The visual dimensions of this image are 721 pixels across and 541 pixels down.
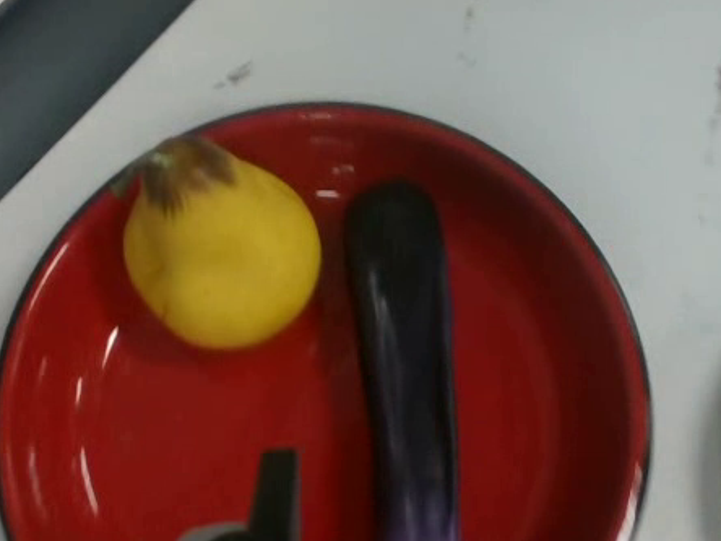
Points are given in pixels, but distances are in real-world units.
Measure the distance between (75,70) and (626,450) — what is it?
0.970 feet

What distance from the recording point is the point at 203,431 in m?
0.385

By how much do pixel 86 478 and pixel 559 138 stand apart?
0.793 feet

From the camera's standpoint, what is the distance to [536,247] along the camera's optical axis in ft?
1.286

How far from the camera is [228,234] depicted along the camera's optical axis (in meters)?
0.358

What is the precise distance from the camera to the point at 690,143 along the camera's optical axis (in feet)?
1.410

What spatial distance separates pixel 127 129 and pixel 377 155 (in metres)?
0.113

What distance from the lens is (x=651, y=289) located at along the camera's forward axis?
1.335 feet

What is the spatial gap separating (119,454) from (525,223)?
7.23 inches

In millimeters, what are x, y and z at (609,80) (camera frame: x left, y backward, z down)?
(-110, -440, -84)

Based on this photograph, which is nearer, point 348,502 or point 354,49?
point 348,502

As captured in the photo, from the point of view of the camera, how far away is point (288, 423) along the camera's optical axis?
38.5 cm

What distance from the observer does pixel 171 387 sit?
39.1cm

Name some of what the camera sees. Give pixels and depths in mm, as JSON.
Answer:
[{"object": "purple eggplant", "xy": [405, 379], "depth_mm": 367}, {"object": "pear", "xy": [226, 249], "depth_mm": 360}, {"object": "red plate", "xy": [531, 299], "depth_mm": 394}]

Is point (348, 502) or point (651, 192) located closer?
point (348, 502)

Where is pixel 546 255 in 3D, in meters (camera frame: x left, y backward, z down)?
(-0.074, -0.389, -0.006)

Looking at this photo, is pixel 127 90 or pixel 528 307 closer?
pixel 528 307

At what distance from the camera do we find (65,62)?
46.0cm
